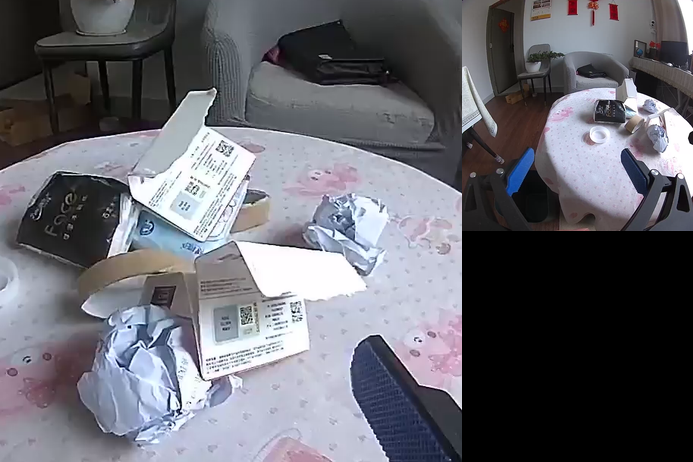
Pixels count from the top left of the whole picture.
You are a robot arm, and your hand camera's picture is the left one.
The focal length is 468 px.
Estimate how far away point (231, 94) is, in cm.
107.5
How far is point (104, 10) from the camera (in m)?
1.43
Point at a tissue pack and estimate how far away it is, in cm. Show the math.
Location: (74, 222)
Endpoints: (65, 262), (97, 175)
Span in the image = √((97 − 65)² + (262 − 175)²) = 93 px
Actual span ≈ 5.8 cm
Distance = focal length × actual span ÷ span in the image = 468 × 5.8 ÷ 93 = 29.2 cm
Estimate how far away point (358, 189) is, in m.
0.36
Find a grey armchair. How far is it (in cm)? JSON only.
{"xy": [344, 105], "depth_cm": 103.2}
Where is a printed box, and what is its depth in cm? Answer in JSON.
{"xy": [252, 328], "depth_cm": 19.9}
